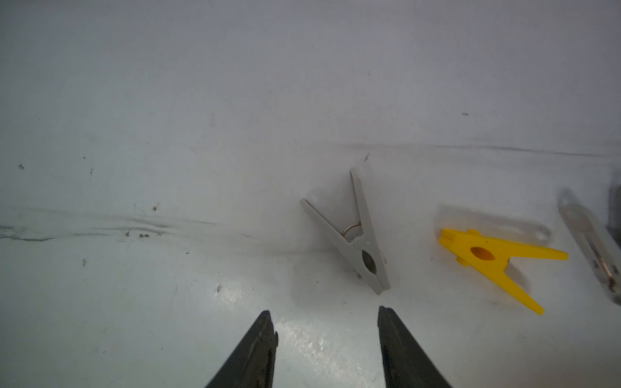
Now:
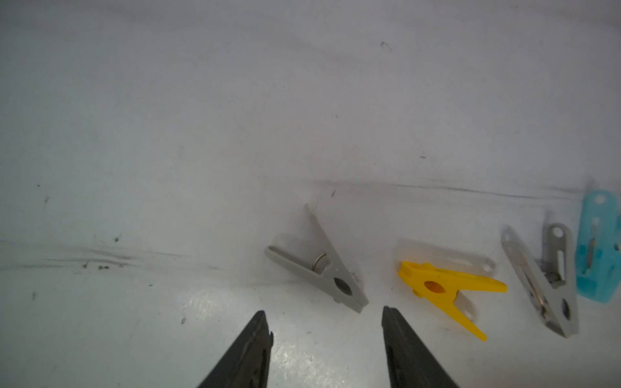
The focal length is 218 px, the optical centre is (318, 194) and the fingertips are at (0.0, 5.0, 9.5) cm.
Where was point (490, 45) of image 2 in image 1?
out of view
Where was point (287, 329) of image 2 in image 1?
[321, 299]
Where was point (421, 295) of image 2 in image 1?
[466, 263]
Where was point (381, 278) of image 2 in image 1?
[420, 247]
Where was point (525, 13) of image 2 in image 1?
out of view
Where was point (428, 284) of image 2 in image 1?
[474, 250]
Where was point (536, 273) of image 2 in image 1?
[604, 239]
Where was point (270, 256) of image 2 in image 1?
[307, 210]
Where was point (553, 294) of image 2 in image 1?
out of view
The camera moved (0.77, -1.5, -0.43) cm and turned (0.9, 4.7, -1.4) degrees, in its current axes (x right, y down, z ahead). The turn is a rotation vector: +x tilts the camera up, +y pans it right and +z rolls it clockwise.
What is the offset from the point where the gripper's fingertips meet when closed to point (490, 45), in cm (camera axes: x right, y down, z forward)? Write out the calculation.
Match in image 1: out of view, so can't triangulate
Depth by eye ≈ 12.2 cm
Right of the camera ≈ 9.6 cm
Down from the camera ≈ -7.9 cm
Offset = (right, down, depth) - fingertips = (9.6, -7.9, 12.2) - (0.0, 5.0, 9.5) = (9.6, -12.9, 2.7) cm
If I closed now, would that point be between the fingertips? no
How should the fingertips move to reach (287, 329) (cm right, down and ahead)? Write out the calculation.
Match in image 1: (321, 299)
Lens distortion: small, but non-square pixels can throw off triangulation
Depth by eye ≈ 11.5 cm
Right of the camera ≈ -1.7 cm
Down from the camera ≈ 6.7 cm
Offset = (right, down, depth) - fingertips = (-1.7, 6.7, 11.5) - (0.0, 5.0, 9.5) = (-1.7, 1.7, 2.0) cm
If I closed now, would that point be between the fingertips? no
